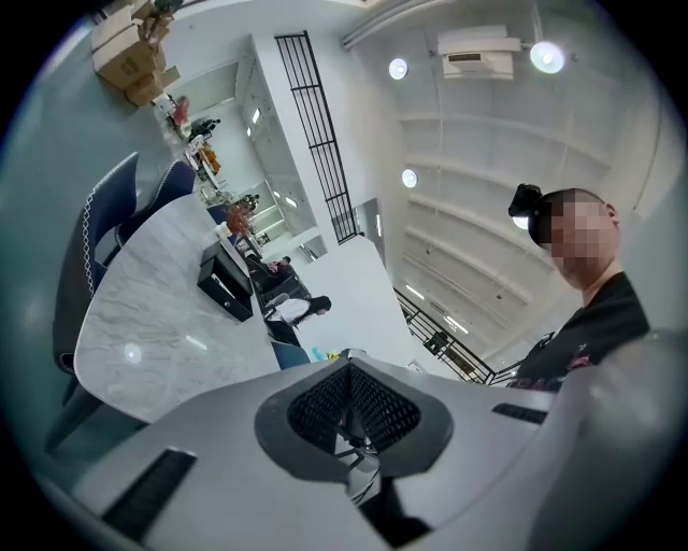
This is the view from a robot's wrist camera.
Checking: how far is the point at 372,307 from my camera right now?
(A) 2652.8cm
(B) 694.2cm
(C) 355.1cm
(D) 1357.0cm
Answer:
C
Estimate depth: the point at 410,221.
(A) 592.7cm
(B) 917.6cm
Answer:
A
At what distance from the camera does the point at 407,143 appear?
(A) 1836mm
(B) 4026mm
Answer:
B
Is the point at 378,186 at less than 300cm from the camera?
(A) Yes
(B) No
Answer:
B
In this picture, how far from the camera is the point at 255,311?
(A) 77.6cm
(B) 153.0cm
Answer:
A
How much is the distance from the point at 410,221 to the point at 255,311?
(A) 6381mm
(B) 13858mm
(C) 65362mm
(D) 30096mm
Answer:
A
